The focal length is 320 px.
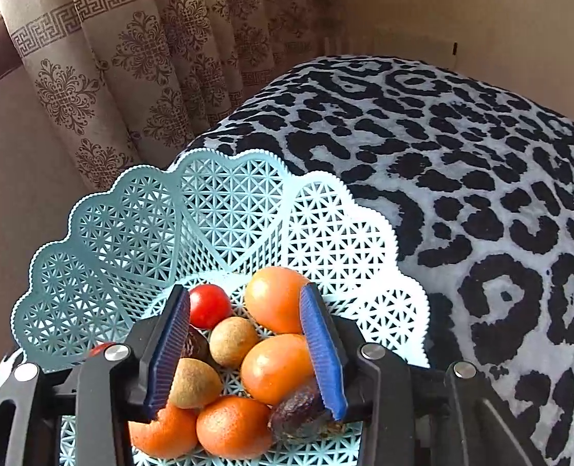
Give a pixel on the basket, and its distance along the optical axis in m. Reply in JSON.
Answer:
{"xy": [145, 241], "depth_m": 0.192}

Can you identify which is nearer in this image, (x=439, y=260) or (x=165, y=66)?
(x=439, y=260)

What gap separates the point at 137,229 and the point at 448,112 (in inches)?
12.51

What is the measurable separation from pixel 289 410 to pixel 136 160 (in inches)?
20.95

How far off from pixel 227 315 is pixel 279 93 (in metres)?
0.25

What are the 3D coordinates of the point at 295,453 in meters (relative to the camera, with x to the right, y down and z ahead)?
(0.008, 0.111, 0.131)

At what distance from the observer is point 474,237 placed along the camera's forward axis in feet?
0.66

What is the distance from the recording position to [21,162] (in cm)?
41.0

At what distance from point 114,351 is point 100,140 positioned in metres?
0.49

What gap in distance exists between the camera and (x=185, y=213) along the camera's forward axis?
0.20 meters

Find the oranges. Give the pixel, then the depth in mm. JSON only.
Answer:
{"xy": [279, 367], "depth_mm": 135}

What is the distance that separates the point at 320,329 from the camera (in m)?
0.10

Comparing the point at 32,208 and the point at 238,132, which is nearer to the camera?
the point at 238,132

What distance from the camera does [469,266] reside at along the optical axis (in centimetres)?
19.1

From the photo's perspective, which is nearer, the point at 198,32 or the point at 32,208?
the point at 32,208

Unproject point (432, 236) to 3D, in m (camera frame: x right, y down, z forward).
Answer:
(0.103, 0.004, 0.206)

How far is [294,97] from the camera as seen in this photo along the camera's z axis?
0.30 meters

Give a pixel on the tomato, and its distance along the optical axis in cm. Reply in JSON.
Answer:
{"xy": [209, 306], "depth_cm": 16.4}

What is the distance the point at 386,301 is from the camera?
0.496 feet

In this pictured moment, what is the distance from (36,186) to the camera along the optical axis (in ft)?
1.49
